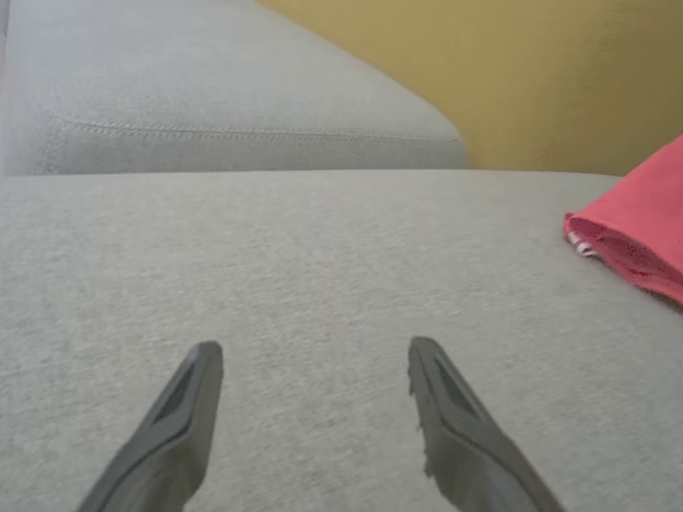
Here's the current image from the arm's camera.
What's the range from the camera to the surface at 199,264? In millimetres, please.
206 millimetres.

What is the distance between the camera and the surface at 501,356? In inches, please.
7.8 inches.

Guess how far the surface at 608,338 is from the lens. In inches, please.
9.0 inches.

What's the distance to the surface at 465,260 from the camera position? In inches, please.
10.3 inches.

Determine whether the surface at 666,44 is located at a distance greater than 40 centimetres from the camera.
Yes.

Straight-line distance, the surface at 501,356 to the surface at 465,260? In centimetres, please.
7.5 centimetres.

